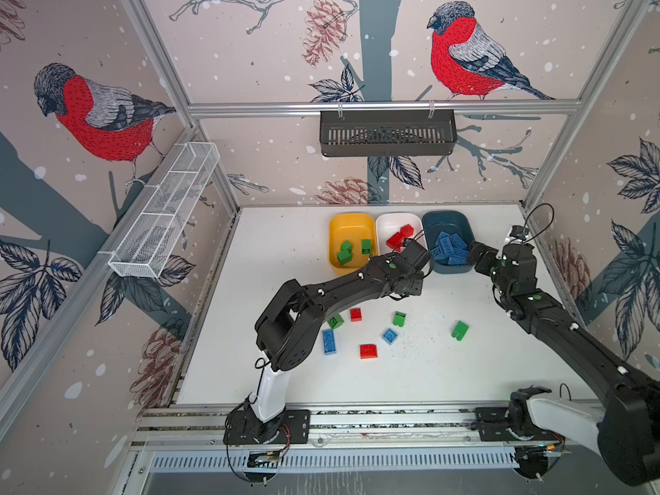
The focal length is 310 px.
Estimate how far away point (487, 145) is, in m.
1.084
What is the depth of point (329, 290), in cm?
53.5
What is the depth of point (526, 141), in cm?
106.3
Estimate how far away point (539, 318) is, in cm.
57.2
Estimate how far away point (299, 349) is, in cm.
49.1
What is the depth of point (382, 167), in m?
1.156
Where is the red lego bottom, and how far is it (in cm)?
(368, 350), 84.9 cm
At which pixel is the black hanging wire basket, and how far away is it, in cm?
(428, 136), 107.8 cm
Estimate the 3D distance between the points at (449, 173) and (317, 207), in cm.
54.1
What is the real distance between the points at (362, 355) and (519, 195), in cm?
89.4
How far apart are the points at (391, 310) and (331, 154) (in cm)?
51.0
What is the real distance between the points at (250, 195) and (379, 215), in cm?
54.1
